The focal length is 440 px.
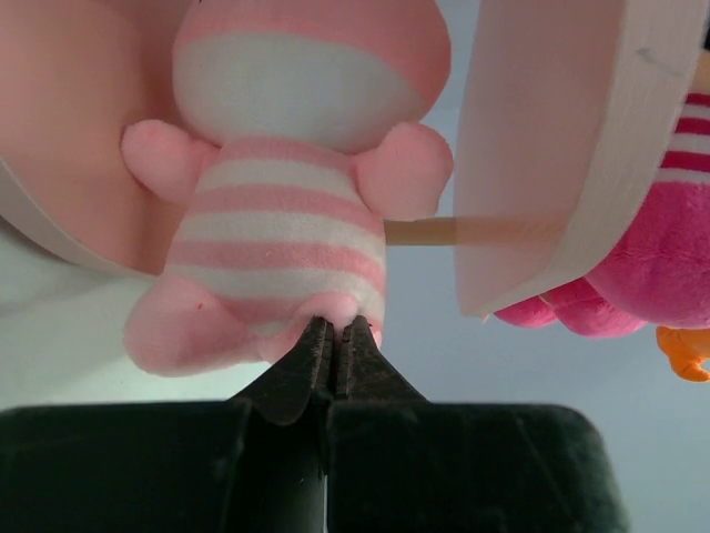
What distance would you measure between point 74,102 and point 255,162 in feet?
0.195

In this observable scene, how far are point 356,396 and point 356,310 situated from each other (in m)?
0.065

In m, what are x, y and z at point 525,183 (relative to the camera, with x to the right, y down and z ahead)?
(0.061, -0.032, 0.157)

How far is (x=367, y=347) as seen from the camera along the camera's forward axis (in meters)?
0.106

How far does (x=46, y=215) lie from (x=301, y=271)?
7.9cm

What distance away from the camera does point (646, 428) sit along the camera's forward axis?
667 millimetres

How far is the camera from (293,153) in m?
0.150

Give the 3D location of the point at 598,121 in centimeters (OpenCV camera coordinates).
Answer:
(5.3, -3.4, 9.6)

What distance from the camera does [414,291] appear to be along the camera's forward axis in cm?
78.2

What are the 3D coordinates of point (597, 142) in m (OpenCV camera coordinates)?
(0.054, -0.029, 0.097)

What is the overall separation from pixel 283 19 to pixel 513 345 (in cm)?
72.6

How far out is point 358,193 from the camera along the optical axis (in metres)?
0.155

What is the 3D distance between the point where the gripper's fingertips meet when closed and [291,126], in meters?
0.070

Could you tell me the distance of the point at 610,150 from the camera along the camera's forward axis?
9.7 centimetres

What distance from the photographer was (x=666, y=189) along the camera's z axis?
0.453ft

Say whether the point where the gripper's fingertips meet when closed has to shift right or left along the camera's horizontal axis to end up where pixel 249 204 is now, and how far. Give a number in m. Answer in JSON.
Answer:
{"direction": "left", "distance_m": 0.030}

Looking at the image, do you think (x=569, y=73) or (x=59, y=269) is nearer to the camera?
(x=569, y=73)

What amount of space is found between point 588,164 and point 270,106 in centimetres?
10.2

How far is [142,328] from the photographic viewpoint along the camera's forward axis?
0.137 meters

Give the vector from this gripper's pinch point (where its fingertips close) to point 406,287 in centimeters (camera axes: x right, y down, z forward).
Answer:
(9.3, 0.9, 63.4)

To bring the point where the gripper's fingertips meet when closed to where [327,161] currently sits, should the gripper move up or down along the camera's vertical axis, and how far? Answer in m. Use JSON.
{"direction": "up", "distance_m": 0.055}

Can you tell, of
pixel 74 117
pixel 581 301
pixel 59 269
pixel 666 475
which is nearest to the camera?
pixel 74 117

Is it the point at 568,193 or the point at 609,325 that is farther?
the point at 609,325

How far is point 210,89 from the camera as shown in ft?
0.491

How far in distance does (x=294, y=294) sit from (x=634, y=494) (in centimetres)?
76.8

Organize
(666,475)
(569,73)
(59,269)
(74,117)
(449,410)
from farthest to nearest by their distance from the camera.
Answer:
(666,475) > (59,269) > (74,117) > (569,73) > (449,410)
